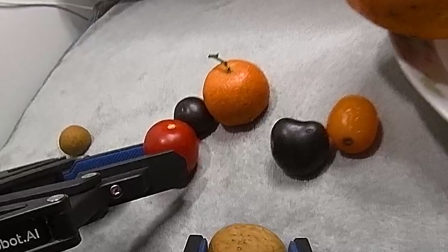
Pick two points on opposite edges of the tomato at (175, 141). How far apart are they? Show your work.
Physical span ≈ 3.0 cm
Edges: (148, 131), (198, 151)
Span in pixels = √((198 − 148)² + (151 − 131)²) = 54 px
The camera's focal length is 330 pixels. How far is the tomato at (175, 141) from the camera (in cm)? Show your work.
Distance = focal length × physical span / span in pixels = 330 × 3.0 / 54 = 18.3 cm
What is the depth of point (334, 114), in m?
0.14
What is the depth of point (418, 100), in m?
0.15
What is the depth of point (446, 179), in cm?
12.1
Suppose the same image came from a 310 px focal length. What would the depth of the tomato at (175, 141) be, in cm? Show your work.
Distance = focal length × physical span / span in pixels = 310 × 3.0 / 54 = 17.2 cm
